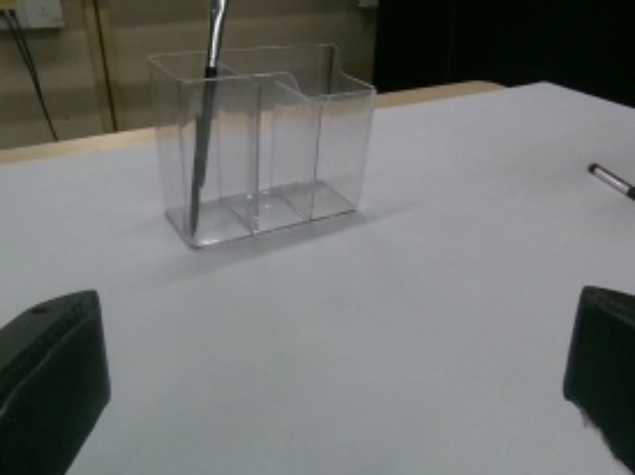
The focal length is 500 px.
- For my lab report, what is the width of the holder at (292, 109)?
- That'd be about 12.9 centimetres.
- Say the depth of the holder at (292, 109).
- Estimated at 28.3 centimetres.
